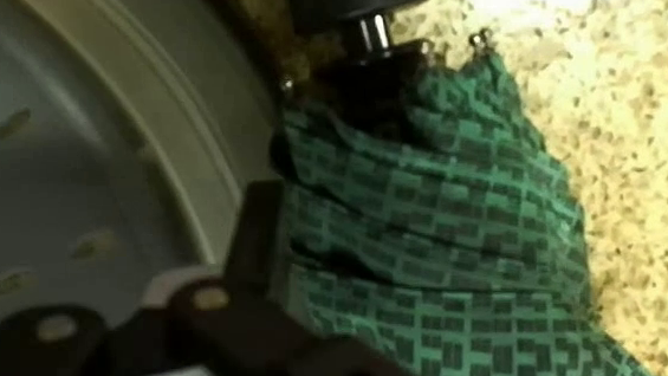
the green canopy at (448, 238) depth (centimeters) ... 18.7
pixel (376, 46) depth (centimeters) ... 19.4
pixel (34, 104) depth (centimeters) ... 14.7
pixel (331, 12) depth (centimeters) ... 19.0
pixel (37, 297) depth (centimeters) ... 15.1
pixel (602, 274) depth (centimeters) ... 23.9
